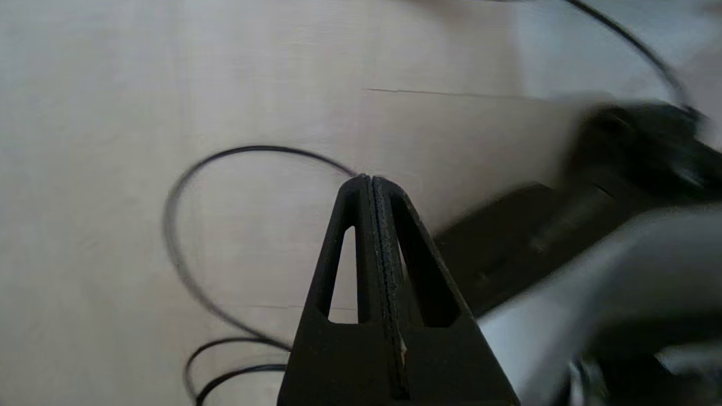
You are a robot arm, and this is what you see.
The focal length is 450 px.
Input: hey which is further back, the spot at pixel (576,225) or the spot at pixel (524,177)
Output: The spot at pixel (524,177).
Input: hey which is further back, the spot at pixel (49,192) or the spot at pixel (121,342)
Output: The spot at pixel (121,342).
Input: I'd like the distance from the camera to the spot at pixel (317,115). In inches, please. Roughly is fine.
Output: 20 inches.
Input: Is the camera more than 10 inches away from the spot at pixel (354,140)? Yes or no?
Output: Yes.
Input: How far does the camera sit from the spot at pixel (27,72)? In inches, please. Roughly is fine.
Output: 18 inches.
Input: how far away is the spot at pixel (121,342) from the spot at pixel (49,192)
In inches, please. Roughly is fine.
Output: 10 inches.
